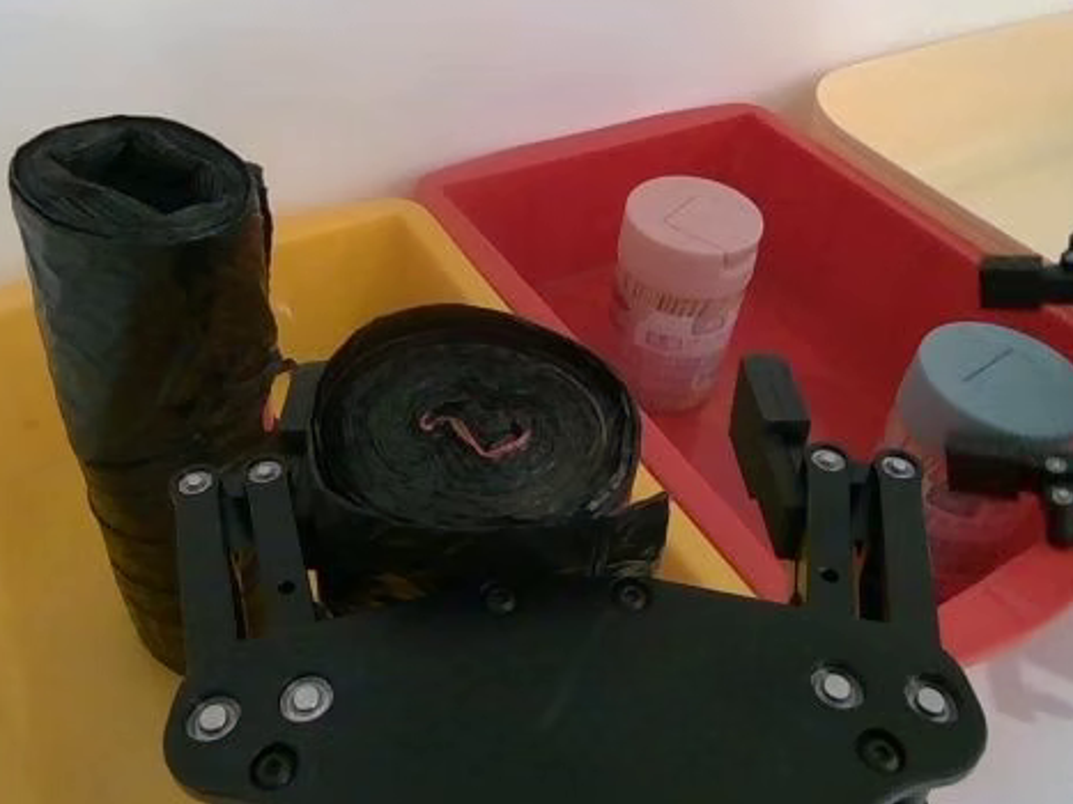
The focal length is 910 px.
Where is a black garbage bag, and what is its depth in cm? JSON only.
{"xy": [141, 217], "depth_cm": 16.4}
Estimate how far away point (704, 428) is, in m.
0.368
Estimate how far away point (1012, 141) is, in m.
0.579
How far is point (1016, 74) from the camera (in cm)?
55.0
